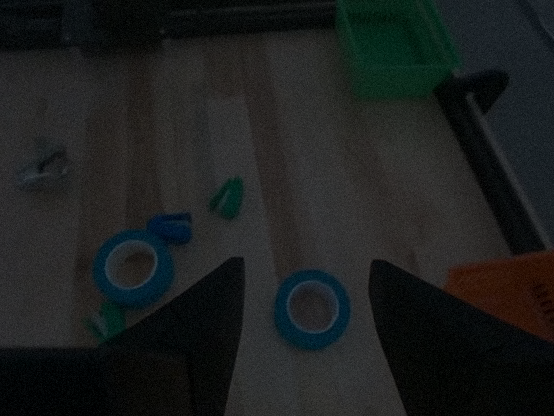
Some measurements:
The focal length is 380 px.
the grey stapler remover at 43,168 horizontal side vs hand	Left
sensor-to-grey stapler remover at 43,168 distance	35.2 cm
